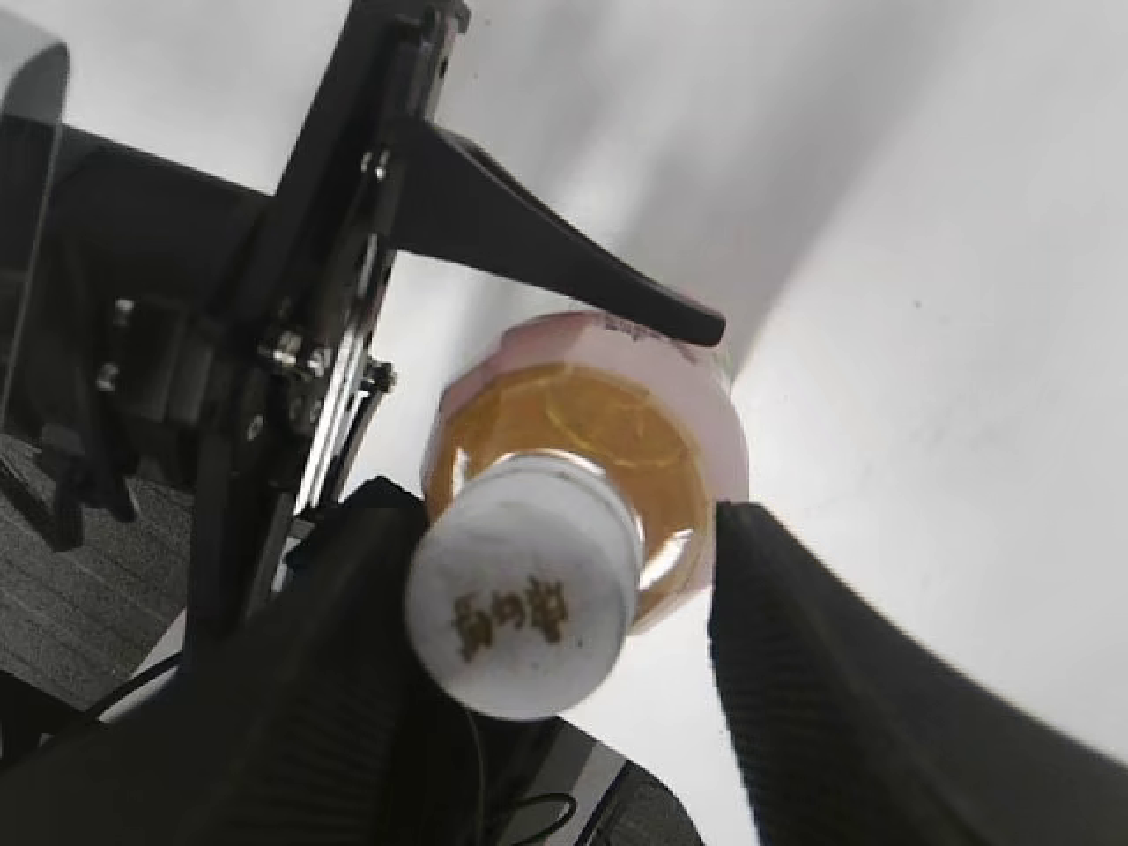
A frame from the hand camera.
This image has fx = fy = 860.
Would a 0.04 m gap between the fingers be too small for the cap at (522,580)? Format: JSON Answer: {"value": false}
Ignoring left and right, is the cap at (522,580) up or down from the bottle in the picture? Format: JSON Answer: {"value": "down"}
